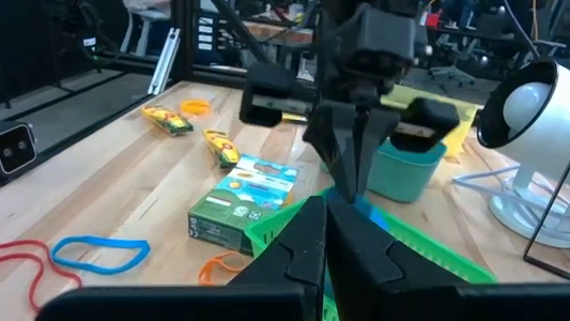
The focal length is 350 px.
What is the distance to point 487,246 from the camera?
362 mm

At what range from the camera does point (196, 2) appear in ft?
2.364

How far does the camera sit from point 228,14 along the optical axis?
724 mm

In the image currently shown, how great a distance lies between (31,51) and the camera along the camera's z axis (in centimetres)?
287.9

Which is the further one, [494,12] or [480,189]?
[494,12]

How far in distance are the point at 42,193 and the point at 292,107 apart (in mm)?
281

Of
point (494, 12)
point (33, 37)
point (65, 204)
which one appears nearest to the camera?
point (65, 204)

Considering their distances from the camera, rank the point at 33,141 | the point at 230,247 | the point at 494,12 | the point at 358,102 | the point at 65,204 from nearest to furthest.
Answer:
the point at 358,102 < the point at 230,247 < the point at 65,204 < the point at 33,141 < the point at 494,12

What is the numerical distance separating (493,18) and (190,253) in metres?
3.975

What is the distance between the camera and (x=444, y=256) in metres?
0.261

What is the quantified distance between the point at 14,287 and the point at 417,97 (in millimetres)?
357

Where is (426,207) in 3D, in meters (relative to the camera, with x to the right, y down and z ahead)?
(0.173, 0.057, 0.419)

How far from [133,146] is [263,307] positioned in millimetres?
496

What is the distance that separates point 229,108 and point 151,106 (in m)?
0.137

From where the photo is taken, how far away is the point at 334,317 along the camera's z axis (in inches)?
8.42

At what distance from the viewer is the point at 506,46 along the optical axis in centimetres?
334.3

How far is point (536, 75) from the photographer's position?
0.369 m

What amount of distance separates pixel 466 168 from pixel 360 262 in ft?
1.734

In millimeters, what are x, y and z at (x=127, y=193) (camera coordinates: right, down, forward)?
(-170, 35, 385)

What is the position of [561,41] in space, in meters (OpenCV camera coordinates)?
(2.818, -1.211, 3.378)

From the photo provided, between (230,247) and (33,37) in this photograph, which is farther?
(33,37)

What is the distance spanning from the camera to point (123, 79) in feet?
12.123

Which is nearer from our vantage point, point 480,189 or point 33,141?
point 33,141
